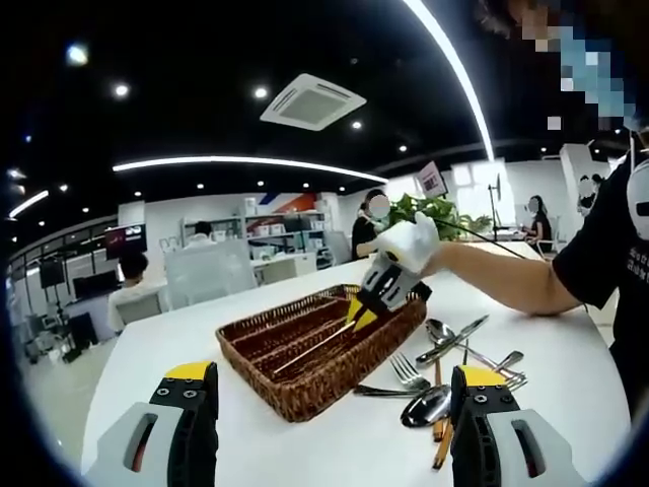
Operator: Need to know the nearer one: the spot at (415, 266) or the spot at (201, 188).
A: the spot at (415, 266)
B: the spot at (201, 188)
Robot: A
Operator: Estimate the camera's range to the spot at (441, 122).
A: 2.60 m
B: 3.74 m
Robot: A
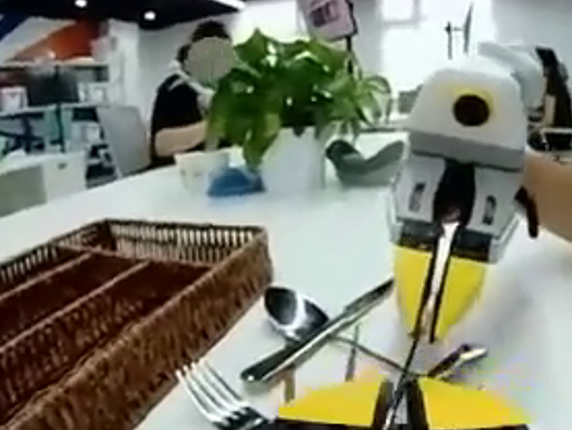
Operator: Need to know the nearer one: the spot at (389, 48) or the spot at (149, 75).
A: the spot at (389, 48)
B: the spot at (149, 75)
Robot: A
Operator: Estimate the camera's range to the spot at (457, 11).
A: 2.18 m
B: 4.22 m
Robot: B
